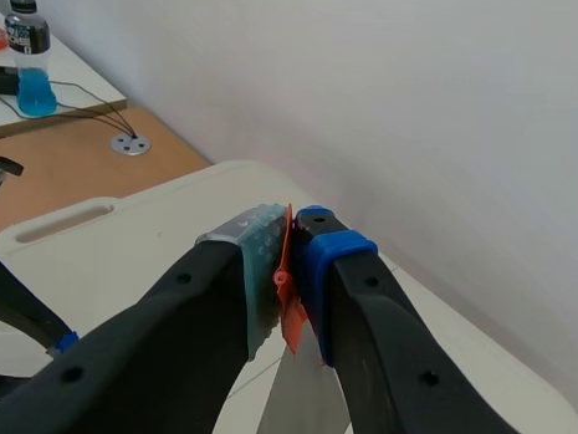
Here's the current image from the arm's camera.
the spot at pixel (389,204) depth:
0.74 metres
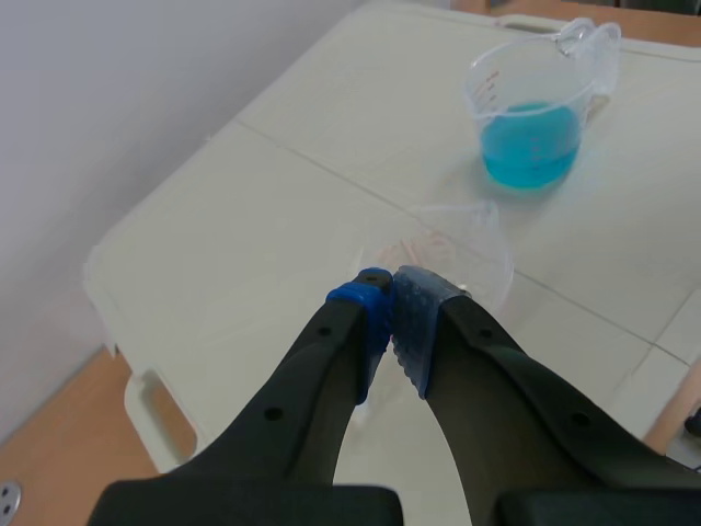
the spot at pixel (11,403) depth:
0.68 metres
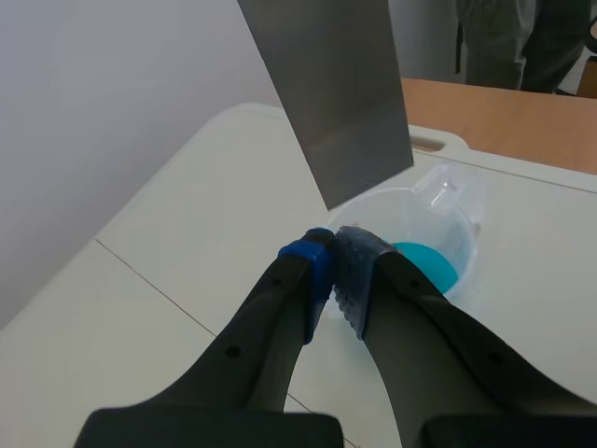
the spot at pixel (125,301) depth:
0.38 metres
